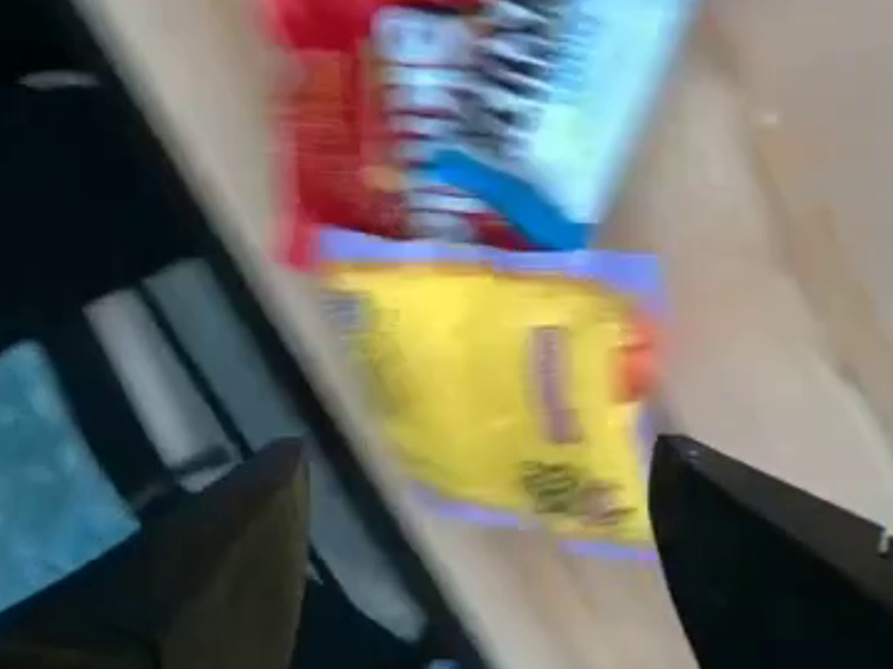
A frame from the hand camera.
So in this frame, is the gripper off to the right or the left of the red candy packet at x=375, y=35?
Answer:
right
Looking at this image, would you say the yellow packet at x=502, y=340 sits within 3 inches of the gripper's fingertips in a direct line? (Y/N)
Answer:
Y
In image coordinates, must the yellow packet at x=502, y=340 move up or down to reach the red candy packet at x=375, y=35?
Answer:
up
